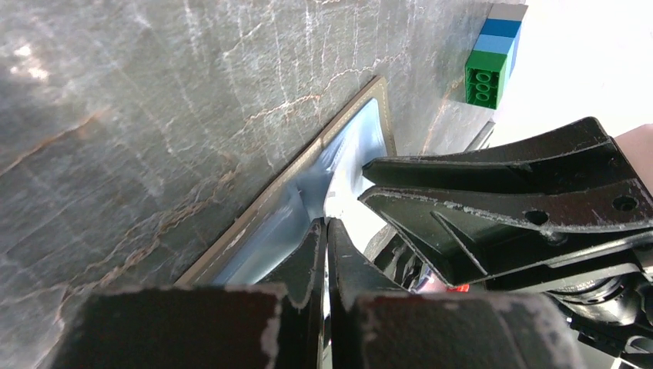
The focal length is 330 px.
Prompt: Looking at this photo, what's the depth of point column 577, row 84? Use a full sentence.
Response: The camera is separated from point column 577, row 84 by 50.6 centimeters.

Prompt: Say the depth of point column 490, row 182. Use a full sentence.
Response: In camera coordinates, point column 490, row 182 has a depth of 18.3 centimeters.

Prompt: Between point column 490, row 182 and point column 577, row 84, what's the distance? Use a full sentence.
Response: Between point column 490, row 182 and point column 577, row 84, the distance is 46.0 centimeters.

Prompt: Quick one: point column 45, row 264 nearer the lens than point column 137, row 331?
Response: No

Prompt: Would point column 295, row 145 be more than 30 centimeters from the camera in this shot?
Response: No

